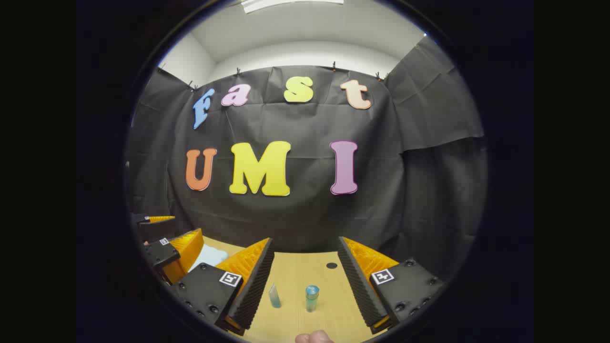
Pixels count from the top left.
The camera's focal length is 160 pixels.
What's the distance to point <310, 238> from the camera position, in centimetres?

Approximately 83.8 centimetres

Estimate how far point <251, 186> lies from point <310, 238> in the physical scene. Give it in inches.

Approximately 18.3 inches

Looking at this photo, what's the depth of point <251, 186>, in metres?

Approximately 0.808 metres

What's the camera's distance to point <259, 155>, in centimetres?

Approximately 80.2 centimetres

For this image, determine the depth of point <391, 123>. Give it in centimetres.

Approximately 79.5 centimetres

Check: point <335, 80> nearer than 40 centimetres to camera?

No

